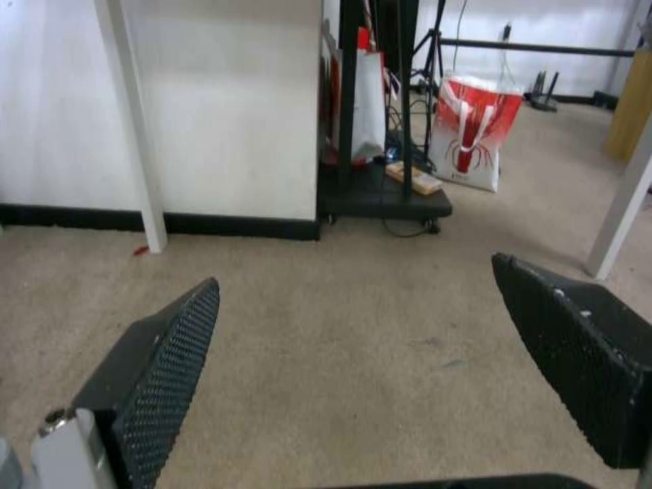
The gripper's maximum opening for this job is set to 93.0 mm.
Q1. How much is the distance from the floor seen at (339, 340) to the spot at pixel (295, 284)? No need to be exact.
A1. About 7 inches.

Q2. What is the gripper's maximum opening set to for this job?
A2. 93.0 mm

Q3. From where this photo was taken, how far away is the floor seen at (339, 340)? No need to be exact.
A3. Somewhere near 27 inches.

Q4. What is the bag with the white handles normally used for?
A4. It is normally used for carrying shopping or other belongings.

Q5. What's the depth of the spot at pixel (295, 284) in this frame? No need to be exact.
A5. Estimated at 32 inches.

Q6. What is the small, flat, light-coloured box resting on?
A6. It is resting on the low black base of the stand.

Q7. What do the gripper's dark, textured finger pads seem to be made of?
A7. They seem to be made of black rubber or a similar soft plastic.

